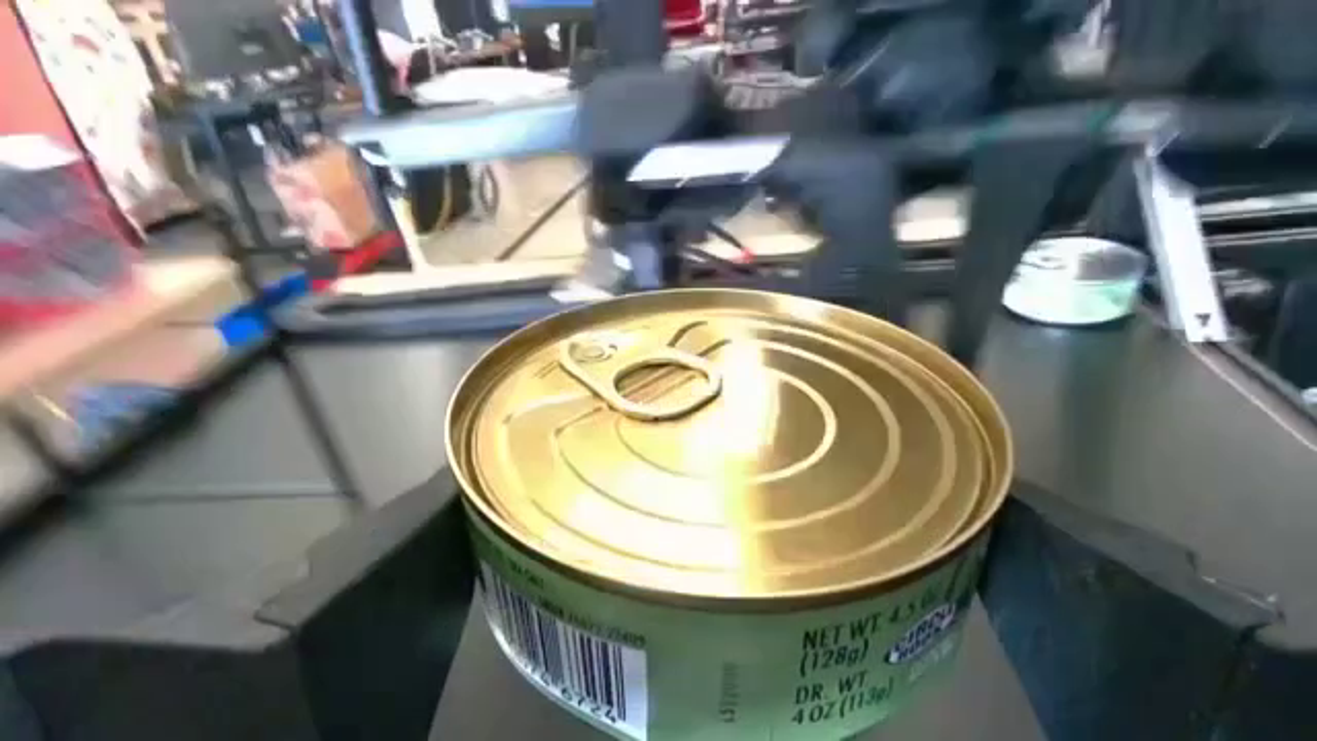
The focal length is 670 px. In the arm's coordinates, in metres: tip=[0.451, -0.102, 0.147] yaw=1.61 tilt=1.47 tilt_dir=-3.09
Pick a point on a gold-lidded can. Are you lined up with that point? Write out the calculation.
Gold-lidded can: pixel (729, 453)
Where the gripper would land, going straight down: (725, 492)
Error right in the image ≈ 0.001 m
Error up in the image ≈ -0.008 m, ignoring height (the point only appears above the landing spot because of the viewpoint)
Image right, in the arm's axes = (cos(yaw), sin(yaw)) = (cos(1.61), sin(1.61)) = (-0.039, 0.999)
Image up, in the arm's axes = (-sin(yaw), cos(yaw)) = (-0.999, -0.039)
Move = error right · image right + error up · image up = 0.001 · (-0.039, 0.999) + (-0.008) · (-0.999, -0.039) = (0.008, 0.001) m
Target = tip + move = (0.451, -0.102) + (0.008, 0.001) = (0.459, -0.101) m
Distance to move = √(0.008² + 0.001²) = 0.008 m
Lined up (within 0.02 m)? 0.008 < 0.02, so yes
